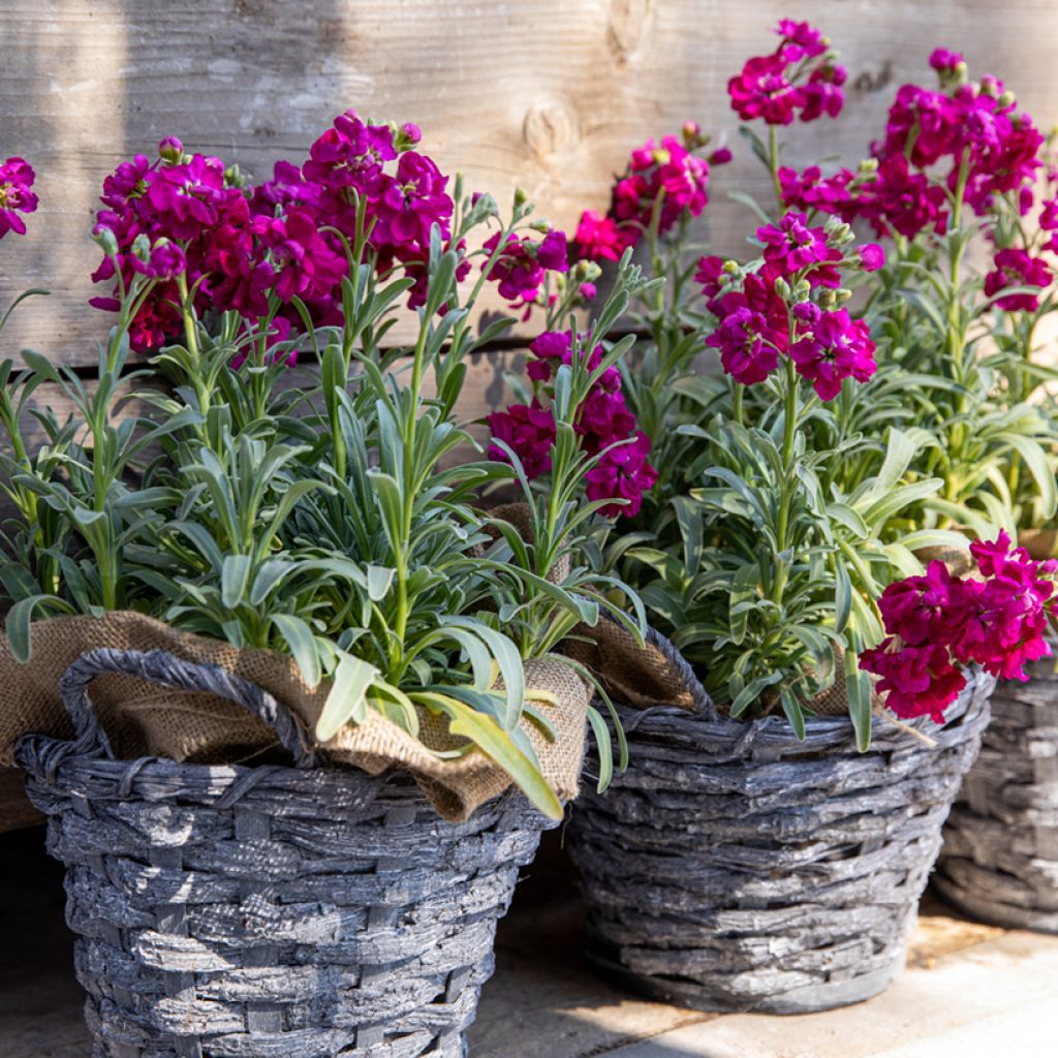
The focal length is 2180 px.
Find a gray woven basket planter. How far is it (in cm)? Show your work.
Location: (766, 851)
Edges: (588, 912), (972, 759)
Span in the image = √((972 − 588)² + (912 − 759)²) = 413 px
Real span ≈ 23.0 cm
Depth = focal length × real span ÷ span in the image = 2180 × 23.0 ÷ 413 = 121.4 cm
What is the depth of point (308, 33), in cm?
127.1
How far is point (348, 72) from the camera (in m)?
1.290
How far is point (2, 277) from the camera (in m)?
1.193
